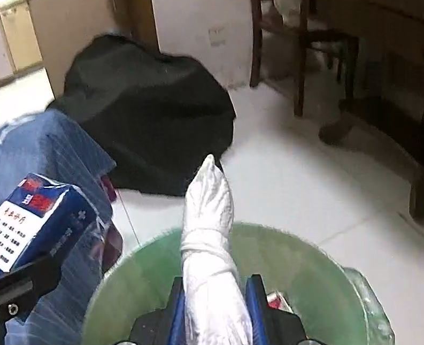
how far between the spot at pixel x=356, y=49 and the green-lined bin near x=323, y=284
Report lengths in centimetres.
About 149.7 cm apart.
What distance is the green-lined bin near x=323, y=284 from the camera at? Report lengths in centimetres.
Looks like 28.9 cm.
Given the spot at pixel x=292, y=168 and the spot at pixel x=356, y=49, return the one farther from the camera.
Looks like the spot at pixel x=356, y=49.
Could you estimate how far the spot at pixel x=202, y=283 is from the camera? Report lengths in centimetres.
Looks like 10.2 cm.
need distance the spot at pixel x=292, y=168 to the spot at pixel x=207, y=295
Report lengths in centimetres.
Around 113.1 cm.
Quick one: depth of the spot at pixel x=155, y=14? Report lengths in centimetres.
Maybe 139.7 cm.
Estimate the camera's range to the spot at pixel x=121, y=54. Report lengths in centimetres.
Looks like 136.9 cm.
